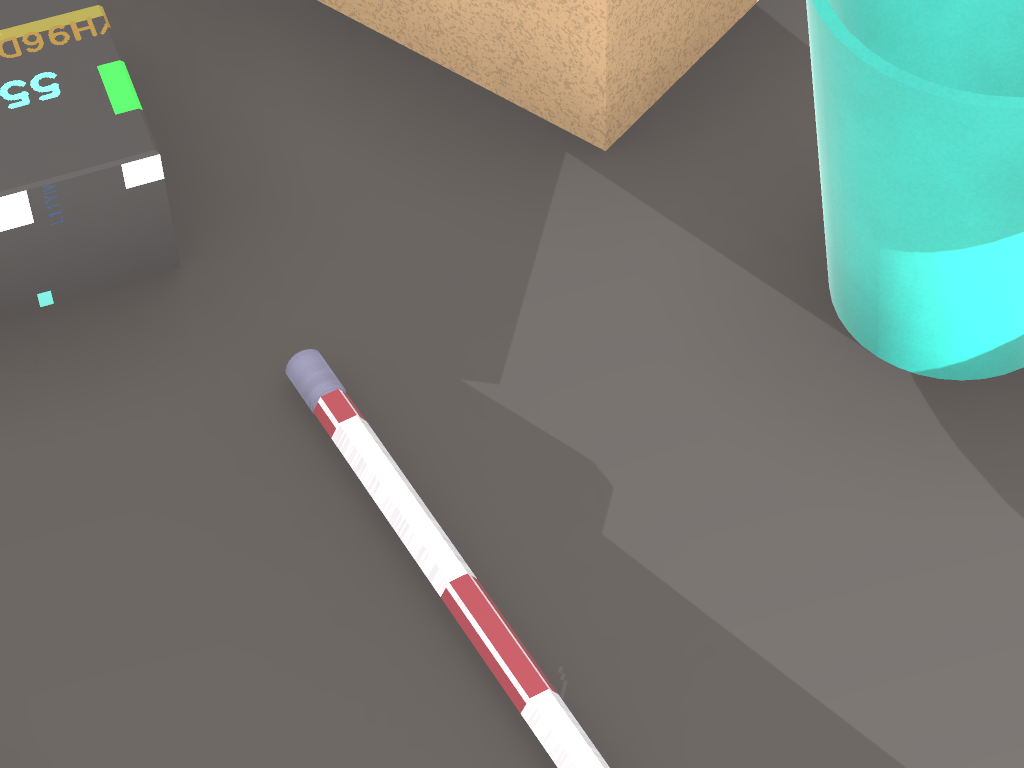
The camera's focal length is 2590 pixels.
i need the depth for point <552, 38>
57.7 centimetres
As seen in the photo, which lies farther from the camera: point <579, 655> or point <805, 33>?
Point <805, 33>
From where the camera sits, does point <227, 110> lie nearer than point <977, 161>? True or false?
False
Is point <893, 121> less than 110 centimetres out from the lens? True or false?
True
